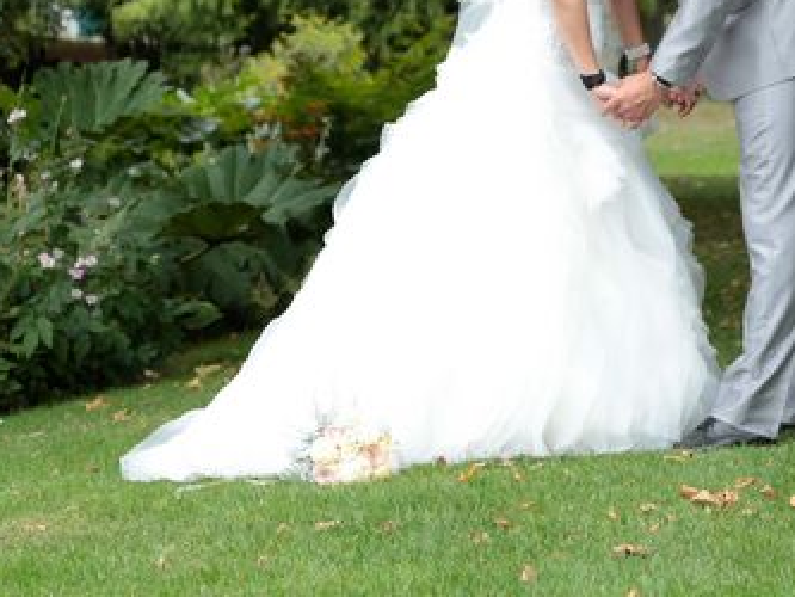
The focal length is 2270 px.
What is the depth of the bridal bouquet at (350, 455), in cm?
671.1
